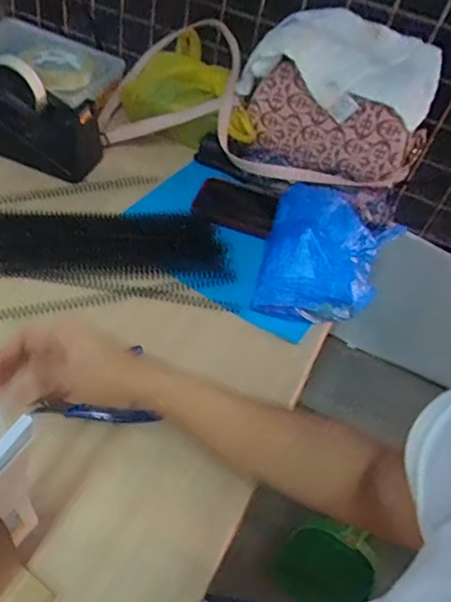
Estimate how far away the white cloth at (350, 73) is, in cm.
68.1
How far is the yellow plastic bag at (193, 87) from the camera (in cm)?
79.6
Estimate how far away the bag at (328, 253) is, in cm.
63.1
